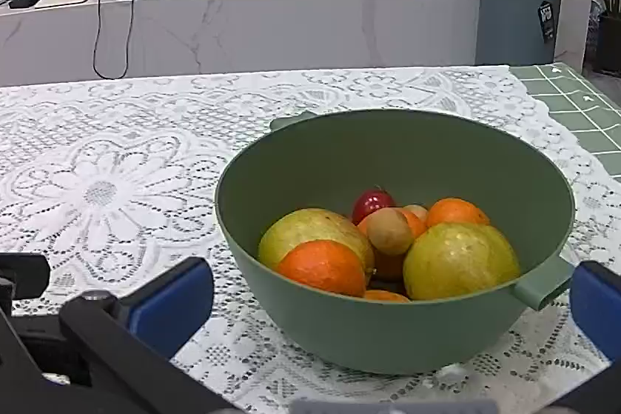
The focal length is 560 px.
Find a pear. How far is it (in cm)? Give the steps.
Pixel: (462, 262)
Opposite edges: (403, 268), (511, 247)
Apparent size = √((511 − 403)² + (268 − 247)²) = 110 px
Real size ≈ 6.1 cm
Distance from the camera = focal length × real size / apparent size = 560 × 6.1 / 110 = 31.1 cm
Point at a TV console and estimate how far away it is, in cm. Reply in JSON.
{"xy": [253, 19], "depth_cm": 167.8}
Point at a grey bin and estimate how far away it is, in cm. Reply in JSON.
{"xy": [516, 15], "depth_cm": 156.5}
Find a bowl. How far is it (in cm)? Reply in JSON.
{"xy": [394, 330], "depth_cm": 23.3}
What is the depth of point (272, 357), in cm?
28.8
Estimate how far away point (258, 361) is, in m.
0.285
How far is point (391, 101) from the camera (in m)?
0.625
